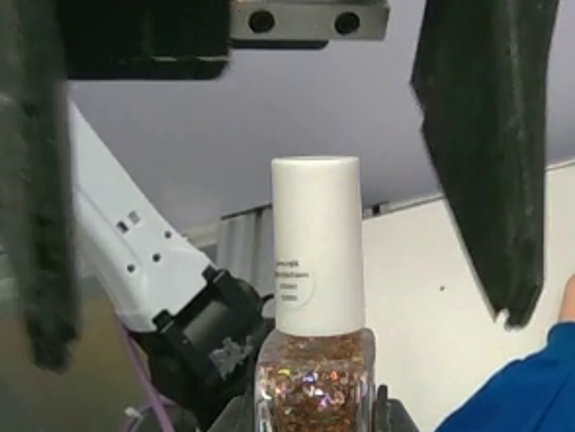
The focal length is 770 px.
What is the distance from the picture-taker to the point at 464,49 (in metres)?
0.144

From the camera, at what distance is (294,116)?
781 mm

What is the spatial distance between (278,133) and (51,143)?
26.85 inches

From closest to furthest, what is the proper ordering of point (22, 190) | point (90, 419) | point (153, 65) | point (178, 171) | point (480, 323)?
1. point (22, 190)
2. point (153, 65)
3. point (480, 323)
4. point (90, 419)
5. point (178, 171)

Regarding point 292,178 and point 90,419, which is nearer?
point 292,178

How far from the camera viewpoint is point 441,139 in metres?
0.157

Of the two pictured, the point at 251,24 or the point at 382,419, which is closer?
the point at 382,419

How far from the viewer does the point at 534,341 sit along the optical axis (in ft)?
1.923

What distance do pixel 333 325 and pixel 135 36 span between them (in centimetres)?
8.0

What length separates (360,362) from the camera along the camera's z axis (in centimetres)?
12.6

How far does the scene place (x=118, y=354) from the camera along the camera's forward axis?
745 millimetres

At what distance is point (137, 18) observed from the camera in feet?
0.550

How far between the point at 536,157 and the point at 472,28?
27 millimetres

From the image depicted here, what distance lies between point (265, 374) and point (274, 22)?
0.089 meters

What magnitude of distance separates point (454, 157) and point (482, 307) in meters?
0.510

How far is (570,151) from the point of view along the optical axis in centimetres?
79.3

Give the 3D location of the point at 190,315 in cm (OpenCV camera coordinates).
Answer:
(-6.5, 6.9, 52.8)

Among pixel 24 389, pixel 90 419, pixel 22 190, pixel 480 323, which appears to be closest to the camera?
pixel 22 190

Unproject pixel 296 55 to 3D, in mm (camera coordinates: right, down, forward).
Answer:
(10, -148, 743)

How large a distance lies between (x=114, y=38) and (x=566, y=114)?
68.1cm

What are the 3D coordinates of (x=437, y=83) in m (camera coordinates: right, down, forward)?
(0.031, -0.027, 0.159)

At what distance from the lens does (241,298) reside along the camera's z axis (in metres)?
0.547

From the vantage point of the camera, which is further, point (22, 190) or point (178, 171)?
point (178, 171)
